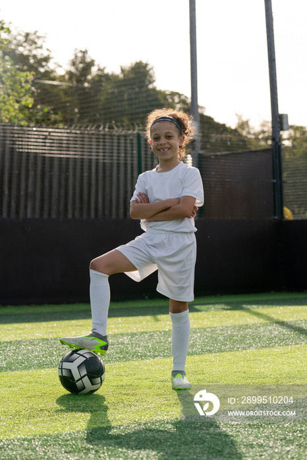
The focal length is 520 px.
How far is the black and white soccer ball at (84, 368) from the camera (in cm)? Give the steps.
Edges: (58, 371), (105, 371)
True size ≈ 27.7 cm
Apparent size = 105 - 58 = 47 px
Depth = focal length · true size / apparent size = 520 · 27.7 / 47 = 306.5 cm
